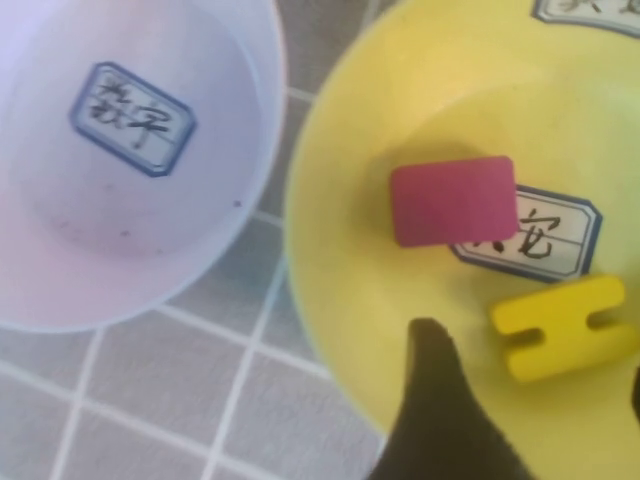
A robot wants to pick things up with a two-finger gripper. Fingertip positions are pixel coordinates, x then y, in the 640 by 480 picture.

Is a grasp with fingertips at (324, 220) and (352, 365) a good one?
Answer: No

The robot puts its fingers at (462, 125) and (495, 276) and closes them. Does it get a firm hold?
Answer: Yes

